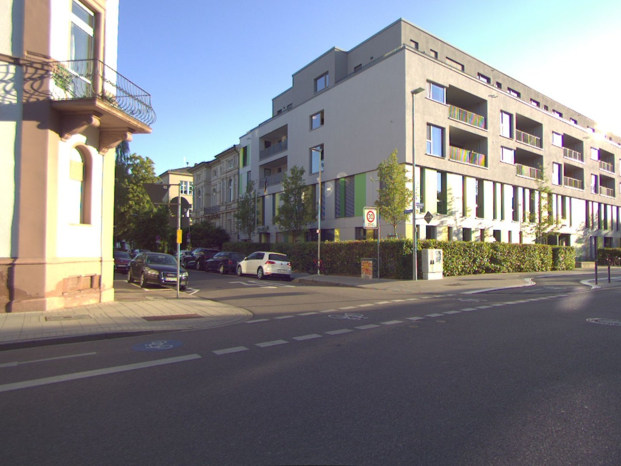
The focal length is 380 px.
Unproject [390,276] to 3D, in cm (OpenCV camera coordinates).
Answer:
(370, 194, 1758)

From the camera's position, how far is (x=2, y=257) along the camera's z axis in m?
8.39

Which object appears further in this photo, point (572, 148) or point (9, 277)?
point (572, 148)

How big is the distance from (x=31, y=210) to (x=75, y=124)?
2.23 m

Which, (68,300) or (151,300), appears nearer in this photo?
(68,300)

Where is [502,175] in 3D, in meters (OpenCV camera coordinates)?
(15.87, -4.56, 31.44)

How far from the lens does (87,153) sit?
1030 centimetres

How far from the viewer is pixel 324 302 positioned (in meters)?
10.2

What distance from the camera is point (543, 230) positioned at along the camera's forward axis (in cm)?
2917

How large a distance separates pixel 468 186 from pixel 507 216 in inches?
241

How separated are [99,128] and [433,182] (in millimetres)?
21294

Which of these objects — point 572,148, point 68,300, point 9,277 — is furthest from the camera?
point 572,148

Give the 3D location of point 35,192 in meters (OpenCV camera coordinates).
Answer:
(-6.26, -0.89, 8.76)

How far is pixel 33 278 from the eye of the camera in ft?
28.5

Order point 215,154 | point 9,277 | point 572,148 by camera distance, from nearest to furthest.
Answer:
point 9,277, point 572,148, point 215,154

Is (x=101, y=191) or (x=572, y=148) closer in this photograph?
(x=101, y=191)

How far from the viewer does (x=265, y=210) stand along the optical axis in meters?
38.9

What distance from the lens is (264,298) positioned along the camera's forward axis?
1109 centimetres

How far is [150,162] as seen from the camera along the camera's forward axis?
65847 mm

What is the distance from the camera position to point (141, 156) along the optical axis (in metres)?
66.9

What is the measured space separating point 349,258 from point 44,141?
15028mm

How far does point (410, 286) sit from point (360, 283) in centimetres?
235

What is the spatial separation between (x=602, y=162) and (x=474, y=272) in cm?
3806
